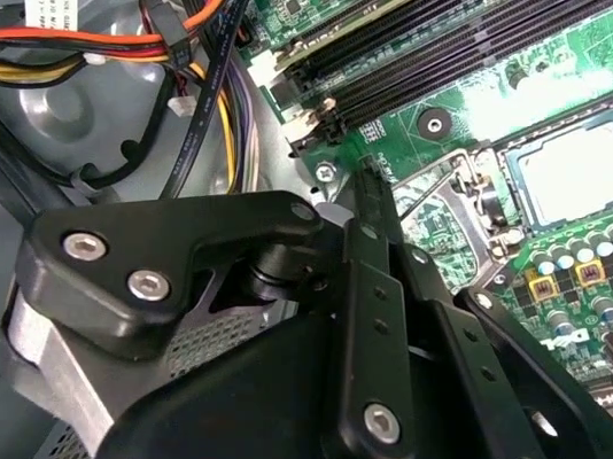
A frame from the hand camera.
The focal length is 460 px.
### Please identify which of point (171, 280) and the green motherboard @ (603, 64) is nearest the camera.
point (171, 280)

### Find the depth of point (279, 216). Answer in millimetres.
110 millimeters

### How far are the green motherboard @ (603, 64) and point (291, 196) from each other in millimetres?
114 millimeters

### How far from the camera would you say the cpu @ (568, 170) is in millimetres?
157 millimeters

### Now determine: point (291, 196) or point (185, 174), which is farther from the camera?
point (185, 174)

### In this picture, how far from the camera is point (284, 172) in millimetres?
190 millimeters

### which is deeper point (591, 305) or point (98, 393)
point (591, 305)

